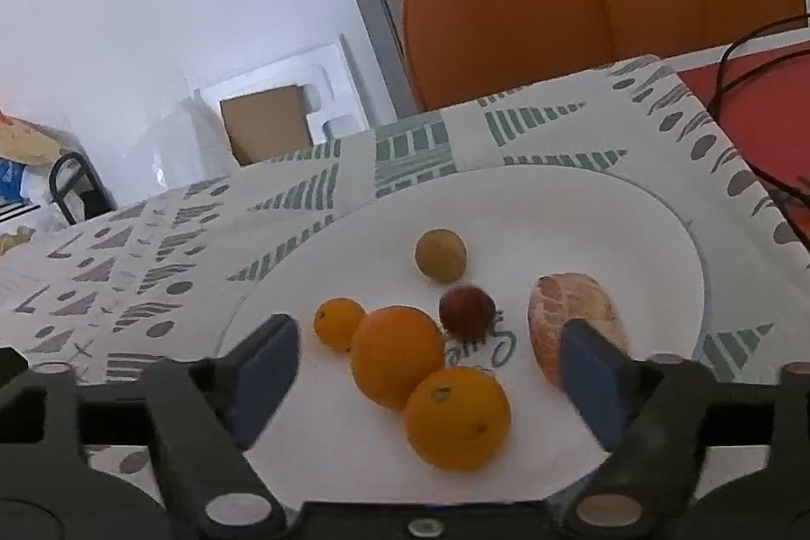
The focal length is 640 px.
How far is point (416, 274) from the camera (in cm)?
32.3
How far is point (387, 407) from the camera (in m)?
0.244
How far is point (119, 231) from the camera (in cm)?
52.0
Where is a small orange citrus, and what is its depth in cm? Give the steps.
Position in the image: (396, 345)
Opposite edges: (359, 387), (428, 316)
Size in pixels = √((428 - 359)² + (387 - 316)²) = 99 px
Real size ≈ 4.0 cm
Depth = focal length × real size / size in pixels = 640 × 4.0 / 99 = 25.9 cm
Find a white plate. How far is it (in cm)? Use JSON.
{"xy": [527, 223], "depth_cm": 31.1}
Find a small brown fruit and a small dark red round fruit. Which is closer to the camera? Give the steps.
Small brown fruit: pixel (442, 258), depth ≈ 30.9 cm
Small dark red round fruit: pixel (466, 307), depth ≈ 27.0 cm
Compare the depths: 27.0 < 30.9
Closer: small dark red round fruit
